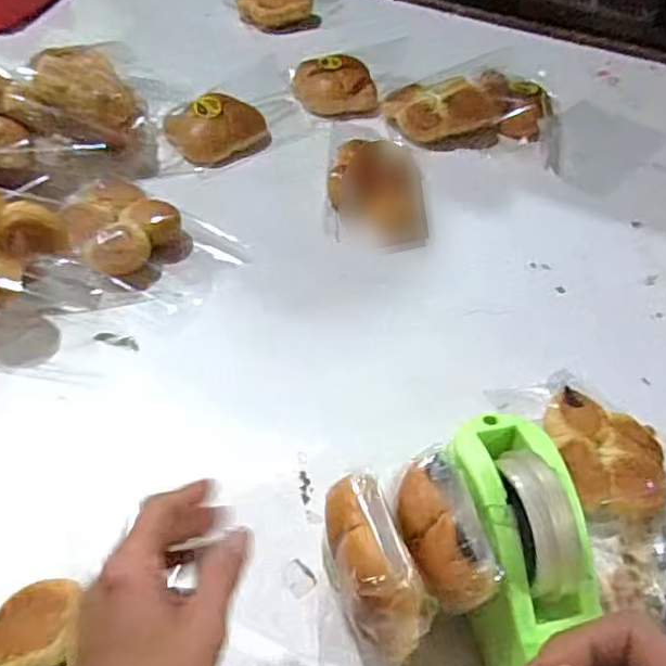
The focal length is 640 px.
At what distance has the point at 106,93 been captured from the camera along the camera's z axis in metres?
0.746

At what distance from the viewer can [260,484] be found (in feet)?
1.773

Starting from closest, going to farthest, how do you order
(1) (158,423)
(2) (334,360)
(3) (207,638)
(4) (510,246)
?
(3) (207,638) → (1) (158,423) → (2) (334,360) → (4) (510,246)

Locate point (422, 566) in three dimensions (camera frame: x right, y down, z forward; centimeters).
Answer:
(5.8, 15.2, 41.9)

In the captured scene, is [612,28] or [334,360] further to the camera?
[612,28]

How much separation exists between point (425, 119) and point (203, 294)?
415mm

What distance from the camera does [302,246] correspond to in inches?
28.66

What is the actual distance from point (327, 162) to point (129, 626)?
613 mm

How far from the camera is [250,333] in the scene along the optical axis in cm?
64.9

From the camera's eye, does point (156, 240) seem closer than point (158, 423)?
No

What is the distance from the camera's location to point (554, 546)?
39.8 cm

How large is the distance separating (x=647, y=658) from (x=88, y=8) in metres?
1.253

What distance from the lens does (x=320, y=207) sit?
760mm

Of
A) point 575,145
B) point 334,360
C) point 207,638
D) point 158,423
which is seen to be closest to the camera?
point 207,638

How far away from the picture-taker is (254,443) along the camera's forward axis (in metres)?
0.576

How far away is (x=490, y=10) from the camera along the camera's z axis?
1.255 m

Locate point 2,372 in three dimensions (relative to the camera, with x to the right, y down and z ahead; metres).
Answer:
(-0.301, 0.036, 0.587)

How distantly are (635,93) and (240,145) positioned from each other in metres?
0.661

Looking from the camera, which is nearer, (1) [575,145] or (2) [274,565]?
(2) [274,565]

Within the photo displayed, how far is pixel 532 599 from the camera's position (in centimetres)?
41.5

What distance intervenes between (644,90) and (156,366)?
91.9 centimetres

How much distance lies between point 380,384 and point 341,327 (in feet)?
0.258

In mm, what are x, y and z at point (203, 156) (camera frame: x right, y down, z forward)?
(-166, -225, 823)
